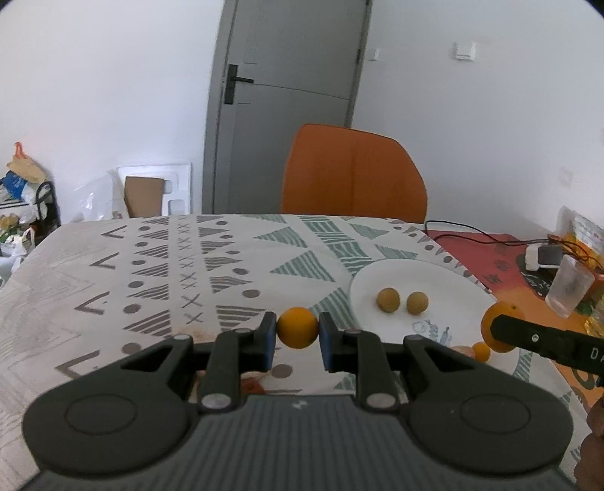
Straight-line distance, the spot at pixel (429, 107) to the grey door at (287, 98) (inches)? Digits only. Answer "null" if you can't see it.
31.9

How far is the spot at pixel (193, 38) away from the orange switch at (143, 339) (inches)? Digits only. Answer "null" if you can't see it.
null

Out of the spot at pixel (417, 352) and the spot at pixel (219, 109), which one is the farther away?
spot at pixel (219, 109)

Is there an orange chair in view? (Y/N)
Y

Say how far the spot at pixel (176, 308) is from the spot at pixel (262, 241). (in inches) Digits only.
6.9

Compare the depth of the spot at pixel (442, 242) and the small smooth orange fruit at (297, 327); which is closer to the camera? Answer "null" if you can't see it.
small smooth orange fruit at (297, 327)

